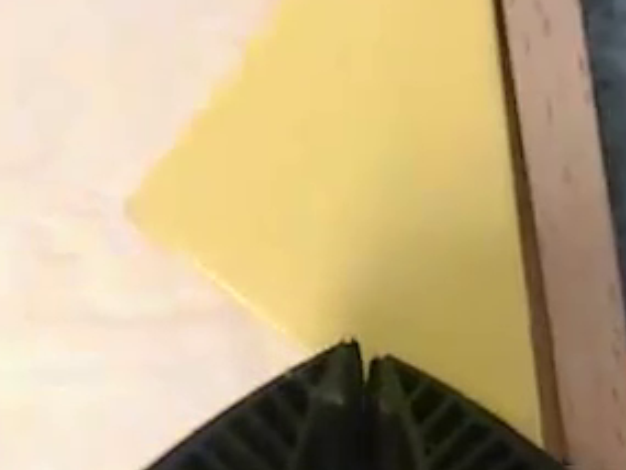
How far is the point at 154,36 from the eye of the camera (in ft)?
0.455

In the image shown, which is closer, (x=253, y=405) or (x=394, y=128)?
(x=253, y=405)

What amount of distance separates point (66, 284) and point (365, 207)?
44 mm

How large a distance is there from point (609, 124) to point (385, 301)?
0.039 metres

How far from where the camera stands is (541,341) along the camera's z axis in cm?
13.4

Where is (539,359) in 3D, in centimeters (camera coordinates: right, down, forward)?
(3.1, 1.7, 13.5)

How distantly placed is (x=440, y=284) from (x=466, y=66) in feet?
0.098

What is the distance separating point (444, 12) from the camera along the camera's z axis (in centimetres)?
13.1

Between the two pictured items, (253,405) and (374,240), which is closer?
(253,405)

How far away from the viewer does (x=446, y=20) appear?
0.429 feet

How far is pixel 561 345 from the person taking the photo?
0.437 feet

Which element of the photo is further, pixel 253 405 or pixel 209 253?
pixel 209 253

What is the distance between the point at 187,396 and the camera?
146 millimetres

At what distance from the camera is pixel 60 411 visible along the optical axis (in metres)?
0.149

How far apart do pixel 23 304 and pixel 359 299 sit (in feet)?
0.158

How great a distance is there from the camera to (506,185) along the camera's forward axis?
133 mm

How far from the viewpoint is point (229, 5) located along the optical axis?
5.37 inches

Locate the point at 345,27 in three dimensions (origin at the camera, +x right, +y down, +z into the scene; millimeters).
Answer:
(4, -28, 133)

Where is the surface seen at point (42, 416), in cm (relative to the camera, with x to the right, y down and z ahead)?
(-3.8, 2.6, 14.9)

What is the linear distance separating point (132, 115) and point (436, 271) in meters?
0.047

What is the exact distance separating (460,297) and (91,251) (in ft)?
0.172
